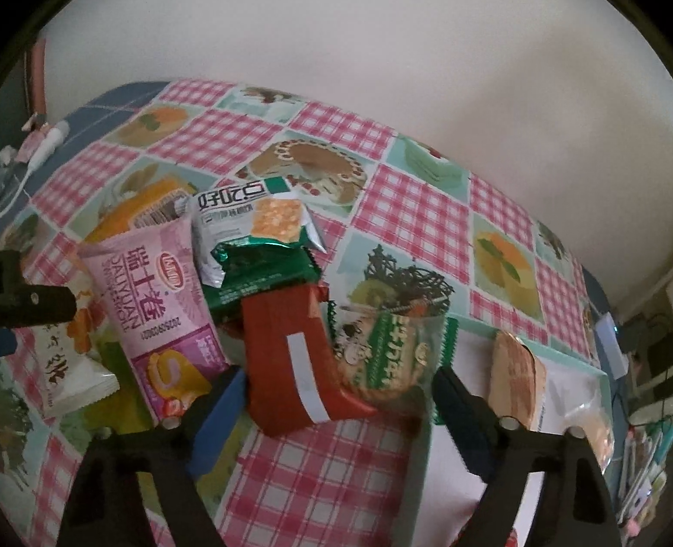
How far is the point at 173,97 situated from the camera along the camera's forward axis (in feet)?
0.948

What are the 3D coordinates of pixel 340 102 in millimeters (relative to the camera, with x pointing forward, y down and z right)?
(350, -265, 6)

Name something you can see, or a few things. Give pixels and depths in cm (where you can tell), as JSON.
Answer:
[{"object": "red packet", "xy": [297, 348], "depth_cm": 11.6}, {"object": "clear green-printed cracker bag", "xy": [389, 353]}, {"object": "white-green biscuit packet", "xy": [251, 215], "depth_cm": 13.4}, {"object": "pink roll packet", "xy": [157, 309], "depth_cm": 9.1}, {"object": "tan packet", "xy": [512, 374], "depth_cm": 14.1}, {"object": "green packet", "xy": [264, 271], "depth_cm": 14.4}]

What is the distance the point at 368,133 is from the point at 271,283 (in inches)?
10.37

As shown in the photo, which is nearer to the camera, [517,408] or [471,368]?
[517,408]

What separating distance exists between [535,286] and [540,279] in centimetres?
2.5

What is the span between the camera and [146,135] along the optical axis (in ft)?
0.789

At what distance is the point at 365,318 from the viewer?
0.147 meters

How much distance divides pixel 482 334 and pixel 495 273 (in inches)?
4.41

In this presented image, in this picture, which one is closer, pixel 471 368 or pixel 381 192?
pixel 471 368

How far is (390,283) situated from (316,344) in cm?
10.0

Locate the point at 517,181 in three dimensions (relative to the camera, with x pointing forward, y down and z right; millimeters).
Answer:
(342, -156, 292)

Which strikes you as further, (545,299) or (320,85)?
(320,85)

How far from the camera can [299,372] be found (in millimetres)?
108

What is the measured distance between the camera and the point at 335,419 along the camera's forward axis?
4.18 inches

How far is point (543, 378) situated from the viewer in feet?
0.435

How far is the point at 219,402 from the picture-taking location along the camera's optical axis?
0.254 ft

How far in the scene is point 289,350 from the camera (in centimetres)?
11.5
